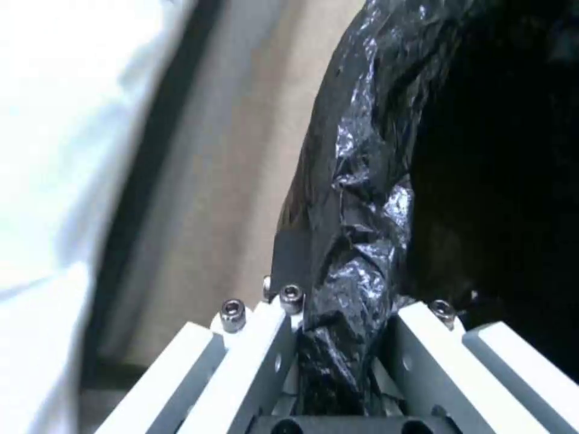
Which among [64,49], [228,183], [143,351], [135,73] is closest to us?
[64,49]

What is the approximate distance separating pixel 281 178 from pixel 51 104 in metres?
0.388

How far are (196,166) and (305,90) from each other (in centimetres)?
24.4

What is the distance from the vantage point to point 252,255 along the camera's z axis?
1.643 ft

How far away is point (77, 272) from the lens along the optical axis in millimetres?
197

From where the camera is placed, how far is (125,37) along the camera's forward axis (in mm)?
194

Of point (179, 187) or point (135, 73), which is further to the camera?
point (179, 187)

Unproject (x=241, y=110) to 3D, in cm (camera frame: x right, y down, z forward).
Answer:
(-10.5, -17.1, 61.3)

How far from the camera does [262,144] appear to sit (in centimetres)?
57.3

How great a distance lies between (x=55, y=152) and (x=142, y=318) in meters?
0.374

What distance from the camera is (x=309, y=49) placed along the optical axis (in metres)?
0.632

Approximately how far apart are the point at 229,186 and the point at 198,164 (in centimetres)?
7.2

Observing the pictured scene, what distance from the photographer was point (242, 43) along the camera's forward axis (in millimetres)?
596

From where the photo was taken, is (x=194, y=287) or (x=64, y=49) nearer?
(x=64, y=49)

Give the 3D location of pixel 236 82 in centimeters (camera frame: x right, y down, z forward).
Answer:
(-11.6, -21.7, 61.7)

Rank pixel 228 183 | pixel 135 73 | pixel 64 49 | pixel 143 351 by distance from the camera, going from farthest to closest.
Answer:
1. pixel 228 183
2. pixel 143 351
3. pixel 135 73
4. pixel 64 49

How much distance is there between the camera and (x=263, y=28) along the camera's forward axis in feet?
2.158

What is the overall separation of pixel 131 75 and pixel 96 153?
0.151 feet

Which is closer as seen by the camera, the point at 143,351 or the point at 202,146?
the point at 143,351

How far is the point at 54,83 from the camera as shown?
0.568 feet

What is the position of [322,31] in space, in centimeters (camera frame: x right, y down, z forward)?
(6.6, -30.9, 64.2)

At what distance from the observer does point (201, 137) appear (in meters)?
0.553

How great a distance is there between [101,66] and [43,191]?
6.8 cm
